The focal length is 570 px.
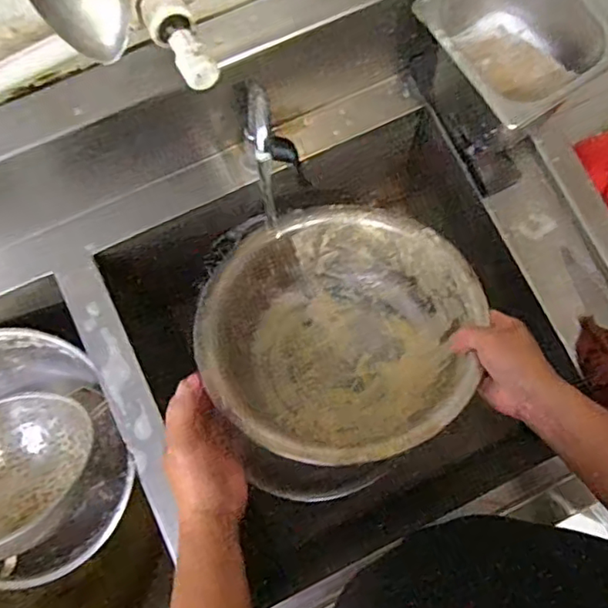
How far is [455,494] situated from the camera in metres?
0.717

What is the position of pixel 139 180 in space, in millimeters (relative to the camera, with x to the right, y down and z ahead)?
(-198, -149, 726)

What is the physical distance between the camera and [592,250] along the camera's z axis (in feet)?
2.204

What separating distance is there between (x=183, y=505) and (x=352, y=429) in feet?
0.715

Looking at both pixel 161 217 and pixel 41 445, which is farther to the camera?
pixel 41 445

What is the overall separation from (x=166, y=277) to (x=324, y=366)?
0.225 m

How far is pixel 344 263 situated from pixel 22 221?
1.270 ft

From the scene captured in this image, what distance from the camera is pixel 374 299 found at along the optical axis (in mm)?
725

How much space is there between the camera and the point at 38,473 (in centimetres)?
83.0

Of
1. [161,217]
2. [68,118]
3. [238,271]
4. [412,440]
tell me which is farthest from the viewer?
[161,217]

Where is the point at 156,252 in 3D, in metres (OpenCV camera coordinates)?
(-0.181, -0.062, 0.727)

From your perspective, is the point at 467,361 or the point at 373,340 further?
the point at 373,340

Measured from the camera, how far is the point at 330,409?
0.661 meters

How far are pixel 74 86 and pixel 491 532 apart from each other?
1.882 ft

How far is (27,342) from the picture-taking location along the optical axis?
79.0 centimetres

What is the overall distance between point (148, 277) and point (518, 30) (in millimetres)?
530

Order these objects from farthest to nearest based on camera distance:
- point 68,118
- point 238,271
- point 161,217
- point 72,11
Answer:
point 161,217 → point 238,271 → point 68,118 → point 72,11

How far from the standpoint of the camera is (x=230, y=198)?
75.0cm

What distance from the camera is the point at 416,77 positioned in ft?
2.436

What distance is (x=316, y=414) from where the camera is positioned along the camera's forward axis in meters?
0.657

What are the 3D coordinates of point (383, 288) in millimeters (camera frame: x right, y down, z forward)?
(104, -18, 721)

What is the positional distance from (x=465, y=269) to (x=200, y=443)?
346 mm

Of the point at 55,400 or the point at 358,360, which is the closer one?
the point at 358,360
